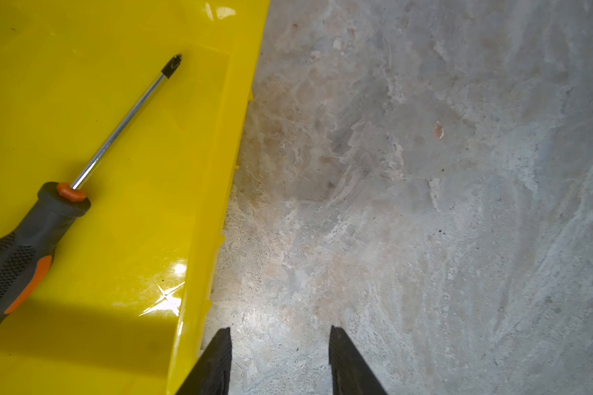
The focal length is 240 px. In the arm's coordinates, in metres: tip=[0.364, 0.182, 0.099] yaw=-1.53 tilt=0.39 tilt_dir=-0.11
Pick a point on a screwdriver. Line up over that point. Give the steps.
Screwdriver: at (13, 264)
Where the gripper would land: (279, 260)
Offset right in the image ≈ -0.161 m
Offset up in the image ≈ 0.009 m
Image right, in the arm's axes = (cos(yaw), sin(yaw)) = (cos(-1.53), sin(-1.53)) = (0.041, -0.999)
Image up, in the arm's axes = (-sin(yaw), cos(yaw)) = (0.999, 0.041)
Move = offset right * image right + offset up * image up = -0.161 * (0.041, -0.999) + 0.009 * (0.999, 0.041) = (0.002, 0.161) m
Target = tip + move = (0.364, 0.182) + (0.002, 0.161) = (0.366, 0.343) m
Length of the move = sqrt(0.002^2 + 0.161^2) = 0.161 m
Lined up already (within 0.02 m)? 0.161 >= 0.02, so no
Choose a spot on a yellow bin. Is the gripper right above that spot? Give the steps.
Yellow bin: at (62, 48)
Where the gripper would land: (279, 260)
Offset right in the image ≈ -0.135 m
Offset up in the image ≈ 0.132 m
Image right, in the arm's axes = (cos(yaw), sin(yaw)) = (cos(-1.53), sin(-1.53)) = (0.041, -0.999)
Image up, in the arm's axes = (-sin(yaw), cos(yaw)) = (0.999, 0.041)
Move = offset right * image right + offset up * image up = -0.135 * (0.041, -0.999) + 0.132 * (0.999, 0.041) = (0.126, 0.140) m
Target = tip + move = (0.364, 0.182) + (0.126, 0.140) = (0.490, 0.322) m
Length of the move = sqrt(0.126^2 + 0.140^2) = 0.188 m
Lined up (within 0.02 m)? 0.188 >= 0.02, so no
